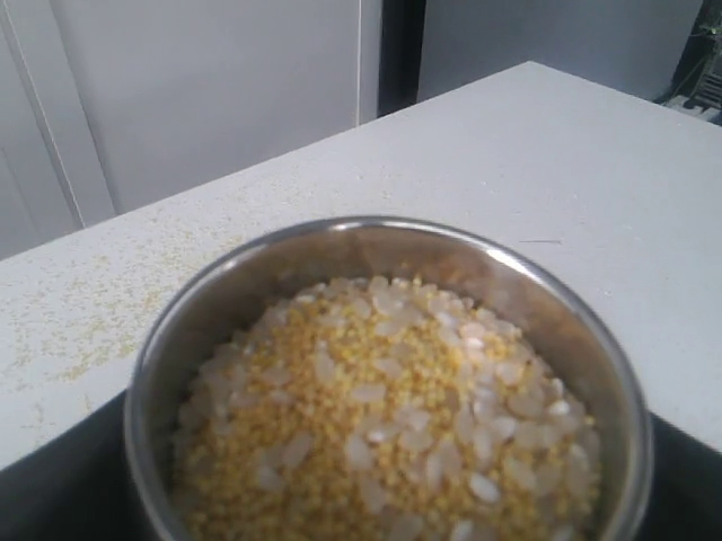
Question: which of the spot at pixel [495, 228] and the grains at [384, 416] does the camera see from farther away
Answer: the spot at pixel [495, 228]

Question: Looking at this photo, what's the depth of the spot at pixel [77, 405]? Use mm.
Answer: 345mm

Question: how far away is the spot at pixel [69, 18] from the camera in this shot
Use mm.
Answer: 780mm

Question: Checking: how far is the spot at pixel [200, 176] from my camera right now? Use mm.
Answer: 1047mm

Question: Of the two, the spot at pixel [653, 89] and the spot at pixel [425, 240], which one is farther back?
Answer: the spot at pixel [653, 89]

Question: How far does the spot at pixel [69, 18] sit from the grains at [384, 416]? Use mm.
Answer: 873mm

